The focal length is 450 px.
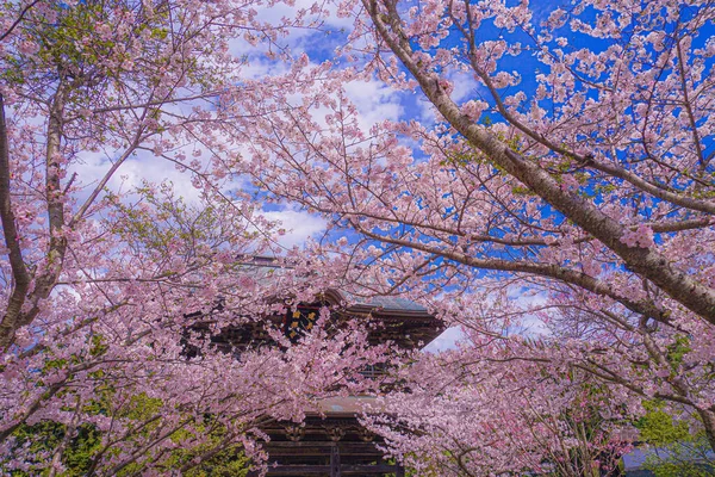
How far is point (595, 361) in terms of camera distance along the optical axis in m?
5.44

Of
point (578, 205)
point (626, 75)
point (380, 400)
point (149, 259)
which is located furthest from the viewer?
point (380, 400)

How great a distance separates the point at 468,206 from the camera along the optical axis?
6.29 meters

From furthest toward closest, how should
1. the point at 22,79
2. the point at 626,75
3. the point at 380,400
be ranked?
the point at 380,400, the point at 626,75, the point at 22,79

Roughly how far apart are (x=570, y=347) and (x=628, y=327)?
73 cm

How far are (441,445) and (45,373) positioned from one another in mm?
7509

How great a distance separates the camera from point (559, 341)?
20.9 feet

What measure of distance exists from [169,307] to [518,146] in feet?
14.5

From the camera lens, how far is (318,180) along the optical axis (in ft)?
17.4

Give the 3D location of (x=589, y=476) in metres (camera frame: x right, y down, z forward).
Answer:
(3.71, 3.81, 7.22)

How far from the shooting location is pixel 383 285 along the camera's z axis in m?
6.08

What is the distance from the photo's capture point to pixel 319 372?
749 cm

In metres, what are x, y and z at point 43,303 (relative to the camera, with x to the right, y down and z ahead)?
(-2.43, 0.50, 3.50)

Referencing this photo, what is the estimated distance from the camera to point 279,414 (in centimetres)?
722

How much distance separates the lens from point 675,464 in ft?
37.6

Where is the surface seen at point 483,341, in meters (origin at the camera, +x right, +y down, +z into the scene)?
(2.31, 1.89, 8.27)

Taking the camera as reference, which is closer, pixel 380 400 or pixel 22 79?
pixel 22 79

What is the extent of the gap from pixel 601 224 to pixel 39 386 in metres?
5.64

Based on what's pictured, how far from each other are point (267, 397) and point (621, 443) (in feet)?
27.3

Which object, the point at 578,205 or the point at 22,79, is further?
the point at 22,79

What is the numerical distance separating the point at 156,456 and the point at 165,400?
86 centimetres

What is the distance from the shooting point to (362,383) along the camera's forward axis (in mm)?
8383

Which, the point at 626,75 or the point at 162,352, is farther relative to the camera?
the point at 162,352
